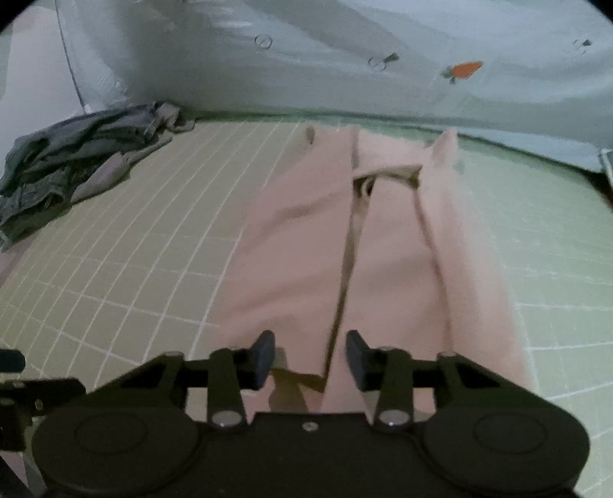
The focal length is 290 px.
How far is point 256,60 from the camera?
0.393m

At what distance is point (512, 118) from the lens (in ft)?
1.250

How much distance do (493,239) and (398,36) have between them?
12.66 inches

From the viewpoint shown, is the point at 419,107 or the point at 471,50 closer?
the point at 471,50

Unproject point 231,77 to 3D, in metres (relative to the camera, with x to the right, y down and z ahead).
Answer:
(-0.150, -0.355, 0.436)

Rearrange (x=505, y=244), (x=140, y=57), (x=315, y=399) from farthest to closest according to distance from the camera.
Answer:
1. (x=140, y=57)
2. (x=505, y=244)
3. (x=315, y=399)

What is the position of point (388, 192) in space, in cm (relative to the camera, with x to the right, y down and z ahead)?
(7.8, -7.4, 27.3)

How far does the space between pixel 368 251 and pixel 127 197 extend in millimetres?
336

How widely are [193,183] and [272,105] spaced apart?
0.260 meters

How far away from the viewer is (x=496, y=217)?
0.291 m

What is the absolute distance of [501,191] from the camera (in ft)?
1.104

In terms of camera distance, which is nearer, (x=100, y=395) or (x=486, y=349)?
(x=100, y=395)

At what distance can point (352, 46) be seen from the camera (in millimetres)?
341

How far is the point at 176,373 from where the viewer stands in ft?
0.239

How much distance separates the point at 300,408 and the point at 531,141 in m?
0.635

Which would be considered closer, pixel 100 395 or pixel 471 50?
pixel 100 395

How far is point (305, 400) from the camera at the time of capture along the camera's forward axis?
0.473 ft

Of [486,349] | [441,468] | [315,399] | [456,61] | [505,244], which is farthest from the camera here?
[456,61]

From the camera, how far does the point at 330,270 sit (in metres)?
0.200

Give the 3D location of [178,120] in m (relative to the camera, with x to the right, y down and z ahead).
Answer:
(-0.287, -0.314, 0.509)

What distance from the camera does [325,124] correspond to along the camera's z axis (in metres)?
0.475

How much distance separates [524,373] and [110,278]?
1.232 feet

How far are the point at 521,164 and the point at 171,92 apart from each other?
0.744 meters
